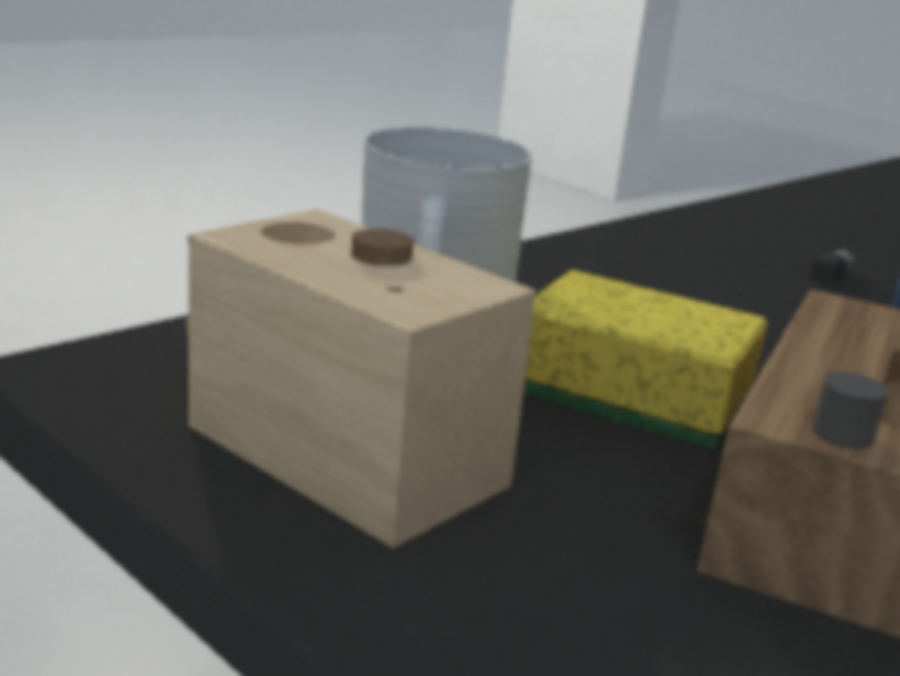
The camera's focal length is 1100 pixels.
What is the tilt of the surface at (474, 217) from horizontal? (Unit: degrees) 89 deg
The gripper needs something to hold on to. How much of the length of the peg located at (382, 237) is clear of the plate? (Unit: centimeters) 0.7 cm
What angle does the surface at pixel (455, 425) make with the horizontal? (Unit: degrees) 90 deg
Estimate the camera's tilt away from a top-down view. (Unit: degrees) 67 deg
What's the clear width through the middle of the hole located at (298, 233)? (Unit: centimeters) 2.6 cm
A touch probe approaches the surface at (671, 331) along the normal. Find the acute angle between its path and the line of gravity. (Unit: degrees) 1 deg
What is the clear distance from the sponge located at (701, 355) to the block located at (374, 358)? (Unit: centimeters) 6.1 cm
